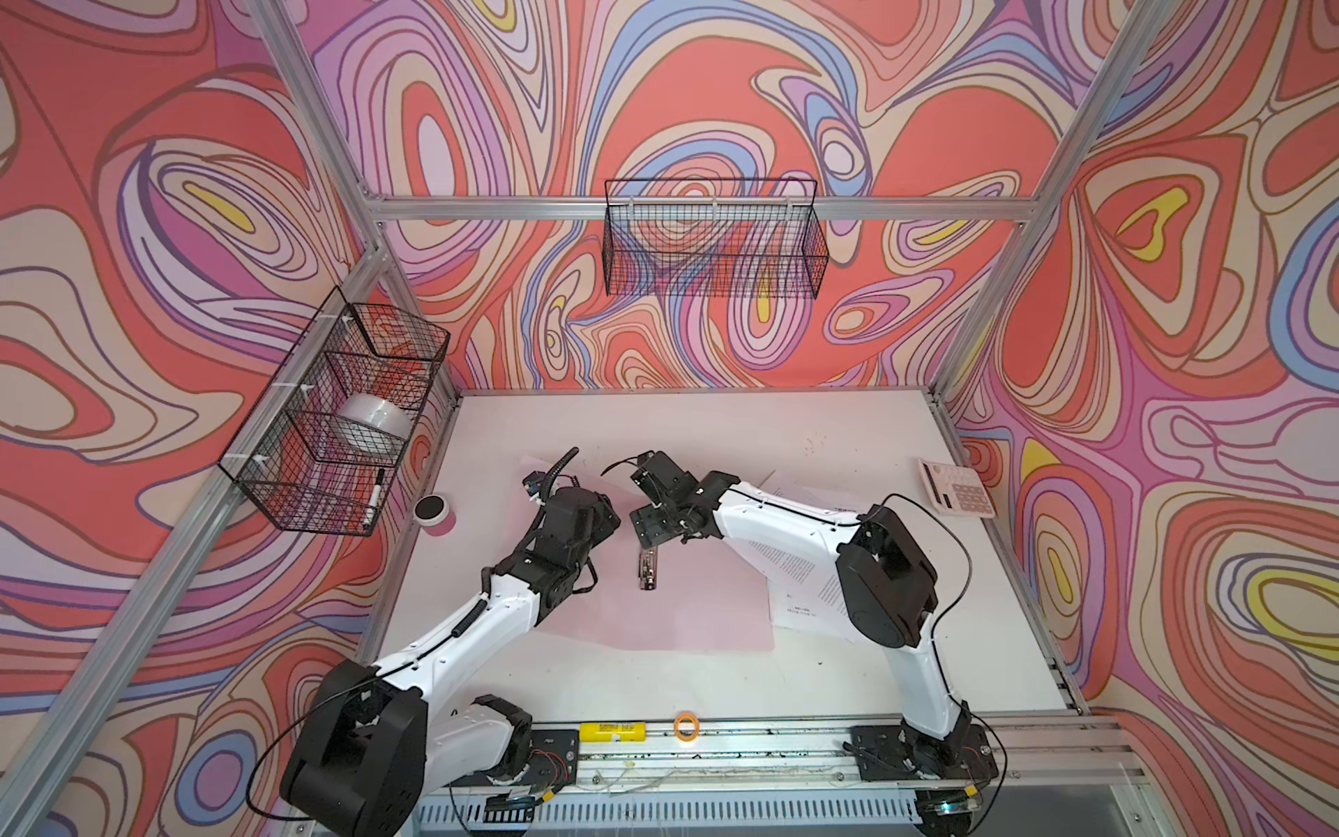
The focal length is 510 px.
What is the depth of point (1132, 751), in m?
0.757
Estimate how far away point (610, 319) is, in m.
1.135
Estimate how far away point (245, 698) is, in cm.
65.6
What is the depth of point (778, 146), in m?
0.878
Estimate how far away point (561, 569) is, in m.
0.631
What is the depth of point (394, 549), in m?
1.019
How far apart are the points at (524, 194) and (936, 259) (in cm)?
81.4
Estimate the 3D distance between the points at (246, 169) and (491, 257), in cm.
39.3
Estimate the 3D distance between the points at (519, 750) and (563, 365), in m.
0.811
